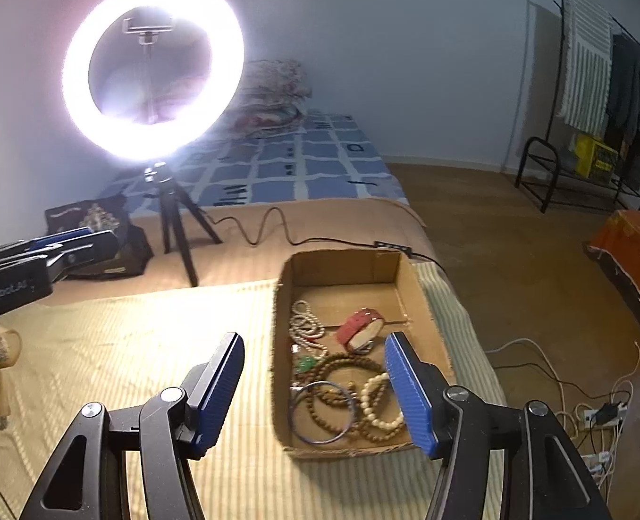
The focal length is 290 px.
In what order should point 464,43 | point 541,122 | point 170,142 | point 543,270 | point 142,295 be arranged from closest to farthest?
point 170,142
point 142,295
point 543,270
point 464,43
point 541,122

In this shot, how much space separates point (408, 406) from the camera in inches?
3.06

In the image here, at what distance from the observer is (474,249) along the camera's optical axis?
3.433ft

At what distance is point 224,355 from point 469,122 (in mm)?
1951

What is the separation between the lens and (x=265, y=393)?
30.5 centimetres

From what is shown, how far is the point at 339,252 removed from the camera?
1.315 ft

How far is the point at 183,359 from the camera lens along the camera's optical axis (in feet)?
1.092

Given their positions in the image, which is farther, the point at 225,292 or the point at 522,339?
the point at 522,339

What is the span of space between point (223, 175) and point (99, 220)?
458mm

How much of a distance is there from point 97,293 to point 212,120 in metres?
0.373

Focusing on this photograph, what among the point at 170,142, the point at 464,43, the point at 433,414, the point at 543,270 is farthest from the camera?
the point at 464,43

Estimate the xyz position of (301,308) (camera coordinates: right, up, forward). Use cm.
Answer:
(-2.5, -6.6, 39.4)

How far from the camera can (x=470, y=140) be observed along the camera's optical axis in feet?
5.237

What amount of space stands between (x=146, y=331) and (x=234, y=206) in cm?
35.4

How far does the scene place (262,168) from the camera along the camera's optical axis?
844 millimetres

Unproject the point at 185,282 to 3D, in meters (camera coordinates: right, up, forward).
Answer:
(-0.226, -0.037, 0.451)

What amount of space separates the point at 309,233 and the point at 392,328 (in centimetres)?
25.5

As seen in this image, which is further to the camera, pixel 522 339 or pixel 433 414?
pixel 522 339

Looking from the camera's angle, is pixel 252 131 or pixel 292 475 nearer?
pixel 292 475

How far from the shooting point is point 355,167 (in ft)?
2.755

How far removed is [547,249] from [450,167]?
0.881 meters

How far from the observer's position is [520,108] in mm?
1404

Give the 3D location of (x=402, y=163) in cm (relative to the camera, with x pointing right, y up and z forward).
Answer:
(52.1, 60.8, 170.4)
